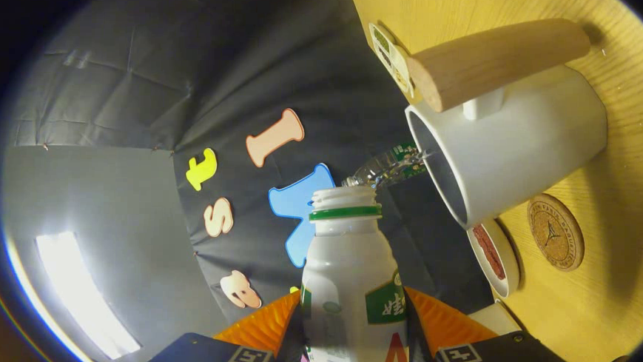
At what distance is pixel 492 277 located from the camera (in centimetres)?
32.0

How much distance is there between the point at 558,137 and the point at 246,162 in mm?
994

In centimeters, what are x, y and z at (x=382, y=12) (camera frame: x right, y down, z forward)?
(10.1, -38.5, 35.7)

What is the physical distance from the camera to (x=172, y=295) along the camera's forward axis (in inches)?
50.30

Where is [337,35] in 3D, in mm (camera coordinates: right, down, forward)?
(34, -625, 753)

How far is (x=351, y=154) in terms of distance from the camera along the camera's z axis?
794mm

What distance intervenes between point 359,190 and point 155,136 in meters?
1.267

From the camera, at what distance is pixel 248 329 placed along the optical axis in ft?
0.278

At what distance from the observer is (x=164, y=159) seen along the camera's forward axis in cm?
123.7

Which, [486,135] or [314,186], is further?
[314,186]

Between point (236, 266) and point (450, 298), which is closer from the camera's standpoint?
point (450, 298)

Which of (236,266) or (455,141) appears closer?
(455,141)

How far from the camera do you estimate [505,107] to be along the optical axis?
7.4cm

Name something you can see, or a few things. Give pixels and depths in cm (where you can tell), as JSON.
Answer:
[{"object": "cup", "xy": [507, 139], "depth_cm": 7.5}, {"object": "table", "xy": [626, 273]}, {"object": "bottle", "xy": [356, 310], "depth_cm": 8.9}]

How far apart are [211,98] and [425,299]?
114.5 centimetres

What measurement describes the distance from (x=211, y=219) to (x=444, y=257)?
996mm

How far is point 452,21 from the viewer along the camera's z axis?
0.577 feet

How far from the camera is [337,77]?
2.689 ft
